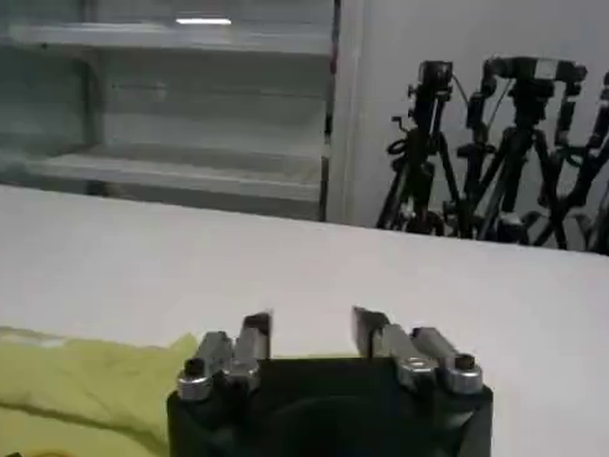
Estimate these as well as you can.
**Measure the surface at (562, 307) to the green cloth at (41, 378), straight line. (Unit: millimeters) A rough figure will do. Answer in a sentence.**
A string stretched from the surface at (562, 307) to the green cloth at (41, 378) would measure 465mm.

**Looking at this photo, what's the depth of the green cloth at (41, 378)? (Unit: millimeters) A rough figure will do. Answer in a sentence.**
The green cloth at (41, 378) is at a depth of 280mm.

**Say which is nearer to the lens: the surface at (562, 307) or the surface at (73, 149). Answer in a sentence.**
The surface at (562, 307) and the surface at (73, 149) differ in depth, and the closer of them is the surface at (562, 307).

